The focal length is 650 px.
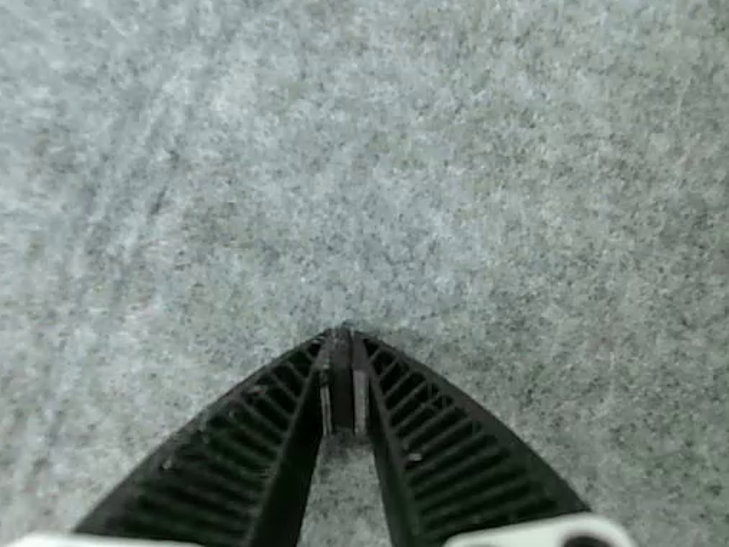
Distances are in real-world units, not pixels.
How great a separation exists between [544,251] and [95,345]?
85 millimetres

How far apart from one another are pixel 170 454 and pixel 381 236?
0.05m

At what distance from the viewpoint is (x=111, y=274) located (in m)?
0.12

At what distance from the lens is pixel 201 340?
0.399 feet

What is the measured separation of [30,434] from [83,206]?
4.4cm

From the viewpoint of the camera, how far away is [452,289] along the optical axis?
12.0 cm

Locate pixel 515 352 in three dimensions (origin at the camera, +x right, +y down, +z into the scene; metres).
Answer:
(0.028, 0.015, 0.121)

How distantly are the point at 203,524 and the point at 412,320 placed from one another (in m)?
0.05

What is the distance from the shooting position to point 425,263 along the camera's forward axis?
12.0 cm

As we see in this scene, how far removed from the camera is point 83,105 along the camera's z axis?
0.388 feet

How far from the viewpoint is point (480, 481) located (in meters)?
0.09

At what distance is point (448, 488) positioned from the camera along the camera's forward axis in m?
0.09

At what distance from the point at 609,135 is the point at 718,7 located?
30mm

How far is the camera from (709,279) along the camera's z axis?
0.393 ft

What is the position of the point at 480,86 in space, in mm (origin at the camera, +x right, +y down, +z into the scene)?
(21, -34, 117)

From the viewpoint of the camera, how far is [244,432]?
9.5 cm

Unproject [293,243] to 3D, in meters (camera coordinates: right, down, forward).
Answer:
(-0.013, -0.006, 0.120)
